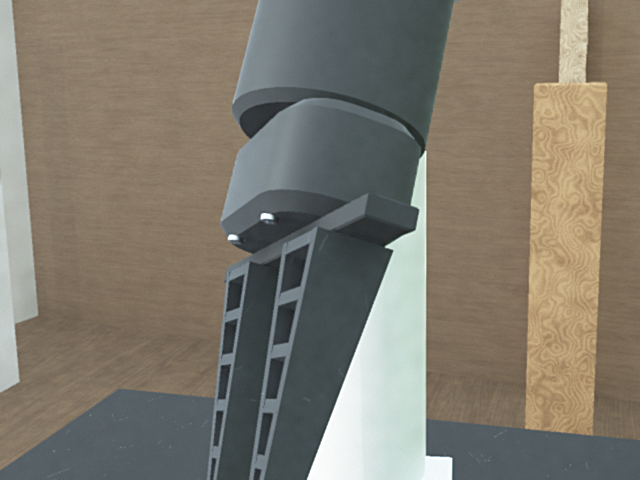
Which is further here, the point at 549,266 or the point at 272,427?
the point at 549,266

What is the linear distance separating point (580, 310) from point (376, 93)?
1.880 metres

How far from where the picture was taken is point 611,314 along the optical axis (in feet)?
11.733

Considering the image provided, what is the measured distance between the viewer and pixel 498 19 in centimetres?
356.2

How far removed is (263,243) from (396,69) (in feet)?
0.217

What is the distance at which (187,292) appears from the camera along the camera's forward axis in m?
4.504

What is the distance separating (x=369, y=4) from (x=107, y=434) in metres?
1.055

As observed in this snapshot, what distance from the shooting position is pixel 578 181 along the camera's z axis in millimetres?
1973

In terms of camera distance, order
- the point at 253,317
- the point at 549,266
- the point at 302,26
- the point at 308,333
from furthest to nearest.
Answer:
the point at 549,266 → the point at 253,317 → the point at 302,26 → the point at 308,333

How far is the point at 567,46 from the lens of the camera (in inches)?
130.44

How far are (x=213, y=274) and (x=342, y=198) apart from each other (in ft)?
13.843

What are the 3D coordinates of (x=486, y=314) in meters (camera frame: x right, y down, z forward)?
(0.705, 0.315, 3.813)

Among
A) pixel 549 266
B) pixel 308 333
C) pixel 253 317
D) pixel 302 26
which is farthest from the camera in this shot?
pixel 549 266

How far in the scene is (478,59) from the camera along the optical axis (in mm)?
3627

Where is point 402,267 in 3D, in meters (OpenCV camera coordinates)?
(0.048, 0.016, 0.525)

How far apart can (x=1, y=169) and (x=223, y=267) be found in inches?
52.21

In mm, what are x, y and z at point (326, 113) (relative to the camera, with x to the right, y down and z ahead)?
(2, -33, 234)

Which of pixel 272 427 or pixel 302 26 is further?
pixel 302 26

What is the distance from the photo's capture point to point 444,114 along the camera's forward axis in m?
3.734

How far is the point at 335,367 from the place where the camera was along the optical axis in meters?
0.222

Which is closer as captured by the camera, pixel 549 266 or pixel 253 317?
pixel 253 317

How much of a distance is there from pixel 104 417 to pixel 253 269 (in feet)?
3.477

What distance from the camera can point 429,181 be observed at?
3818mm
